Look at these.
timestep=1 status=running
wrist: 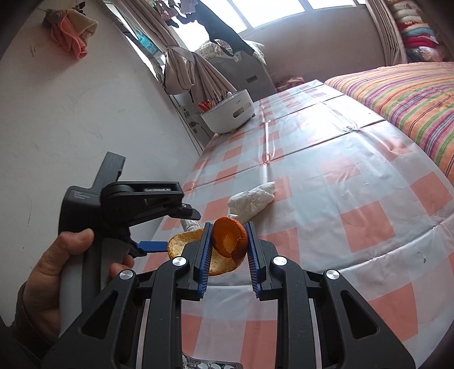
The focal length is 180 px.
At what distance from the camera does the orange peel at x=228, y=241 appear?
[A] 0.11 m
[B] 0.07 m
[A] 0.11 m
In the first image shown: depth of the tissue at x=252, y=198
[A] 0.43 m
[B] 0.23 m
[B] 0.23 m
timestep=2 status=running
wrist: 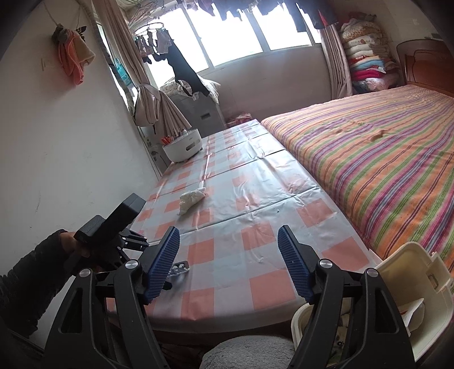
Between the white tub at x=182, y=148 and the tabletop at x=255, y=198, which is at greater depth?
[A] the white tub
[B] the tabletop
[A] the white tub
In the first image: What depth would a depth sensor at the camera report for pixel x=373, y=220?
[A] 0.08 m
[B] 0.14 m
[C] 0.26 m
[B] 0.14 m
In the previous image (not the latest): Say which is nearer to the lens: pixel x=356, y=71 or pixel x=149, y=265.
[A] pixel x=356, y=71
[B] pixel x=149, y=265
[B] pixel x=149, y=265
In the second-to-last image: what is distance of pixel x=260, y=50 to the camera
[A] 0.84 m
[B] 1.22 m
[B] 1.22 m
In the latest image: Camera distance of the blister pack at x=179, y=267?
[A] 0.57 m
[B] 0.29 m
[B] 0.29 m
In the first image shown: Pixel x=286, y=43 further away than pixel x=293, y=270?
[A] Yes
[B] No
[A] Yes
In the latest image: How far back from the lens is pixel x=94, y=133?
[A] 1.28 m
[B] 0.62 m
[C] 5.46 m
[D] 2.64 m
[B] 0.62 m
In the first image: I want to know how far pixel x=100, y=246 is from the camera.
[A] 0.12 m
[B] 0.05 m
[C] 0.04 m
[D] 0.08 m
[A] 0.12 m
